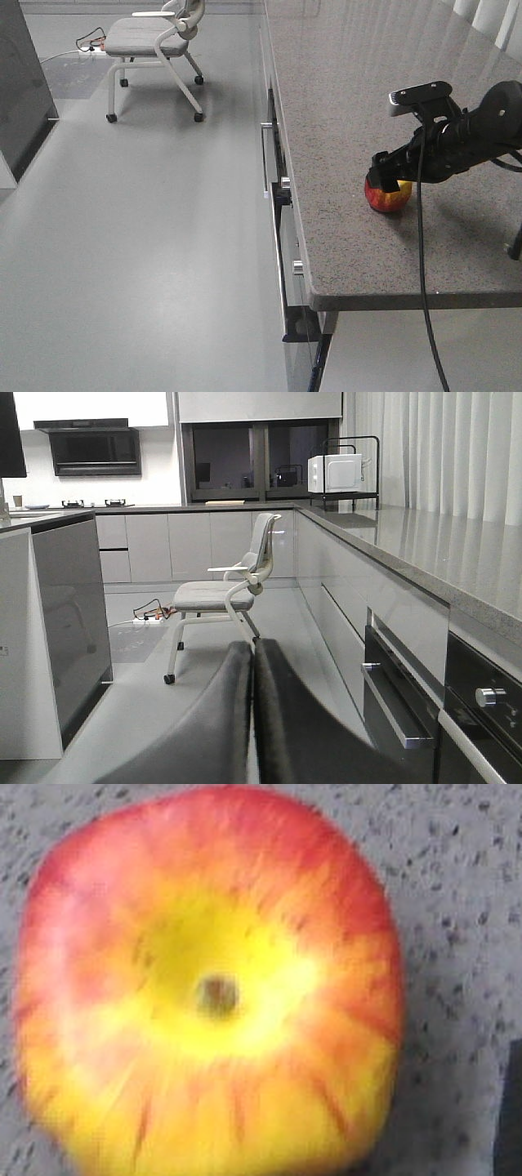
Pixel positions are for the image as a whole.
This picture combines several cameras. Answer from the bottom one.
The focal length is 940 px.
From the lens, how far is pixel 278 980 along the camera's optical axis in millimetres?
148

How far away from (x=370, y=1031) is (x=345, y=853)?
0.03 metres

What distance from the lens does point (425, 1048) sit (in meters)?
0.21

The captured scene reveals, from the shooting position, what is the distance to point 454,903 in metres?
0.22

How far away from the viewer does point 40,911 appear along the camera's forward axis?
0.15 m

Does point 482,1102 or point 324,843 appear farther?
point 482,1102

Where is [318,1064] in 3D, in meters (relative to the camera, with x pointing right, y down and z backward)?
(0.009, 0.012, -0.146)

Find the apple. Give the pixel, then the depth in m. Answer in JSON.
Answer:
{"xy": [211, 993], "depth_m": 0.147}

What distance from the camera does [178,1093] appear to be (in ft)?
0.47

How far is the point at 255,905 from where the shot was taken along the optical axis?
0.487ft

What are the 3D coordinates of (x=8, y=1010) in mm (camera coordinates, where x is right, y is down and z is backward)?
(-54, 7, -202)

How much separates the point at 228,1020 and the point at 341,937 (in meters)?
0.02

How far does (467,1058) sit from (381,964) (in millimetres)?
70

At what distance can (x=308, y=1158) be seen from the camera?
147mm

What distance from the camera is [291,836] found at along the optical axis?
15.1cm

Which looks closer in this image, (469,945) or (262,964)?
(262,964)

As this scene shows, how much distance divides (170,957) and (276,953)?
0.65 inches
